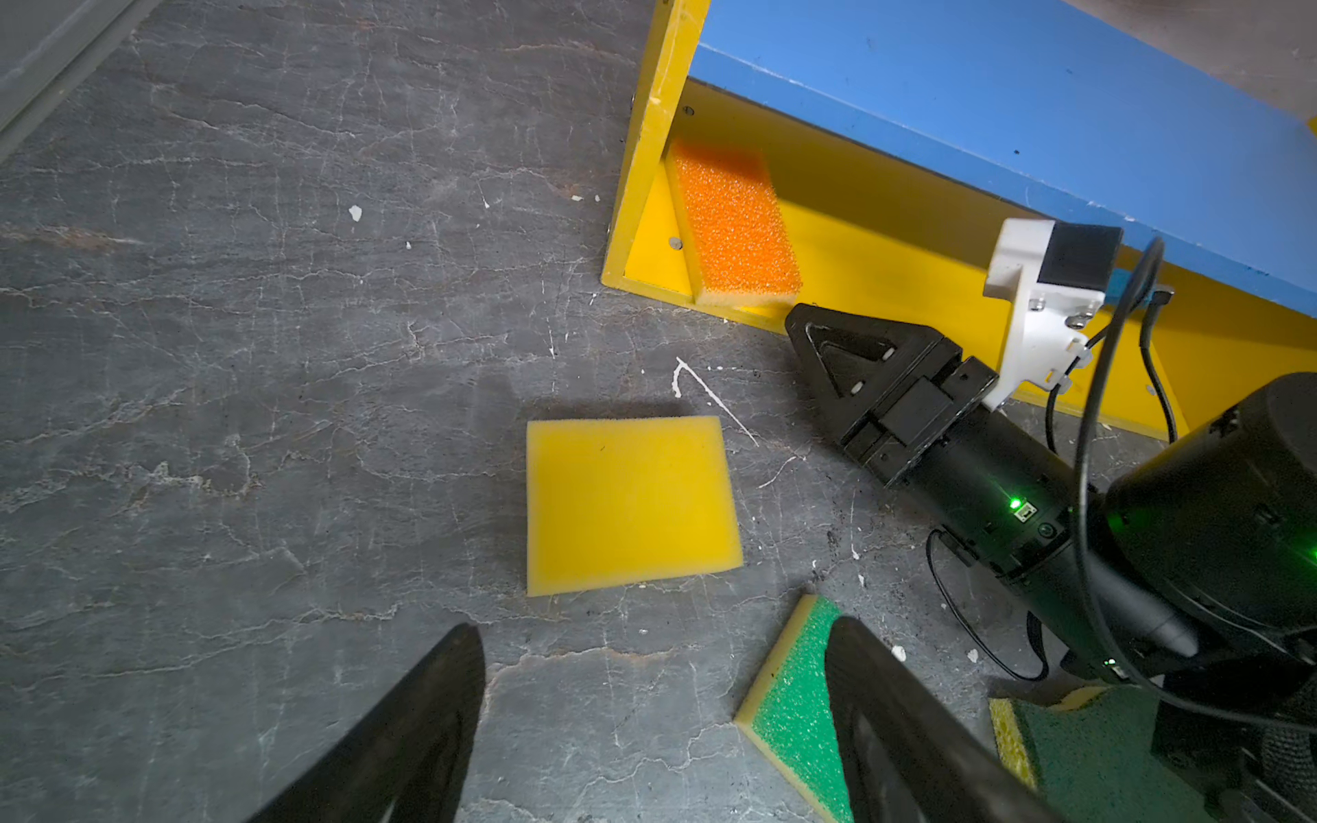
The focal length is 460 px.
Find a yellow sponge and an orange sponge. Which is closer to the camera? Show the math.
Yellow sponge: at (628, 484), depth: about 21.4 cm
Orange sponge: at (743, 269), depth: about 28.6 cm
Compare the depths: 21.4 < 28.6
Closer: yellow sponge
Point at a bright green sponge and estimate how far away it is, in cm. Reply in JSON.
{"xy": [784, 718], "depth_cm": 20.4}
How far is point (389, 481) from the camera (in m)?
0.215
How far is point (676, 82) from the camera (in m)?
0.179
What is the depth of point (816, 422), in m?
0.296
